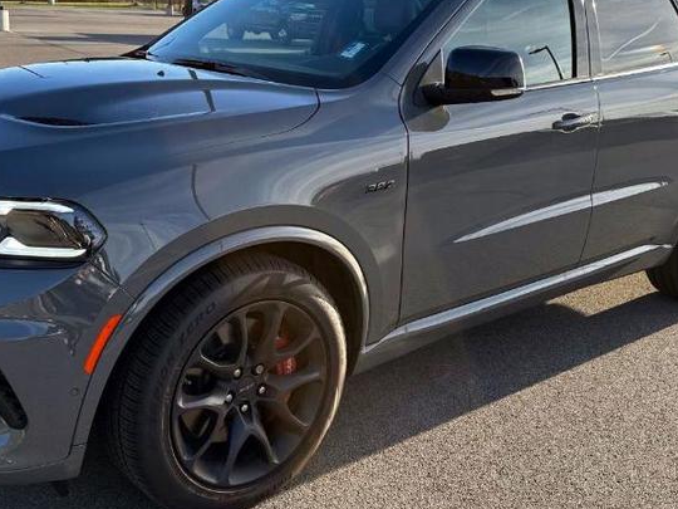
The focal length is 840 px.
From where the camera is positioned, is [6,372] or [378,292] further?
[378,292]

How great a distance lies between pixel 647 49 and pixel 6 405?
318 cm

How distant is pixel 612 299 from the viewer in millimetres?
4789

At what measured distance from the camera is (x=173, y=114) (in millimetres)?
2480

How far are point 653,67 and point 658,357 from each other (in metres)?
1.36

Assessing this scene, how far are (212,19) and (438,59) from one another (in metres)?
1.31

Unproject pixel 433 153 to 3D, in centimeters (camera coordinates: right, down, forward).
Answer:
(33, -35, 292)

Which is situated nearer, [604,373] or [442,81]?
[442,81]

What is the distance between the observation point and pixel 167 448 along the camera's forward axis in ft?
8.10

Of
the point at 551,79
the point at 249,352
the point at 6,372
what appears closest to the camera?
the point at 6,372

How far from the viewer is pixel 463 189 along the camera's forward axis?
120 inches

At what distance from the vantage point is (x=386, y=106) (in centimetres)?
282

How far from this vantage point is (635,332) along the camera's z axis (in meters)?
4.34

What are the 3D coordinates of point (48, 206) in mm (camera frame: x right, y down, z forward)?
(-756, -124, 2143)

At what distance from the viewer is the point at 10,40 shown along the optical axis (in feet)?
71.8

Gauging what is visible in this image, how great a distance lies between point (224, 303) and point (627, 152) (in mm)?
2172

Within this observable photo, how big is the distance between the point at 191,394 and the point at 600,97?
2.16m

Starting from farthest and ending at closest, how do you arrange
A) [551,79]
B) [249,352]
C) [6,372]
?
[551,79], [249,352], [6,372]

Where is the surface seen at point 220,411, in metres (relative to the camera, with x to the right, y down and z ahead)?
(-0.37, 0.48, 2.62)

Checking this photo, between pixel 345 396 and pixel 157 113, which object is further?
pixel 345 396

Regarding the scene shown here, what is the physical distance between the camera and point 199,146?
2383 millimetres

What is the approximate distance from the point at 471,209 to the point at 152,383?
137 cm

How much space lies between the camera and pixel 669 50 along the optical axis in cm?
405
